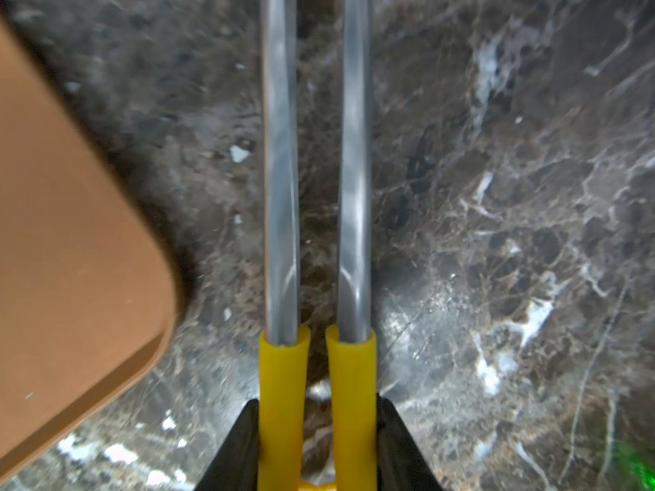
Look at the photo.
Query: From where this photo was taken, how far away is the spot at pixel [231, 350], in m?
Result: 0.115m
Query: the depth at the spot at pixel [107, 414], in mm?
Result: 117mm
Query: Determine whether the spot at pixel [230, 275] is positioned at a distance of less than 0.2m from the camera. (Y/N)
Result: Y
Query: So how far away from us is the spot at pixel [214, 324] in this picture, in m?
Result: 0.114m
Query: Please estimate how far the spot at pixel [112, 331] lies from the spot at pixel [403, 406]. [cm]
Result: 12.7cm
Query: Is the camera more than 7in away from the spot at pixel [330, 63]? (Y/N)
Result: N
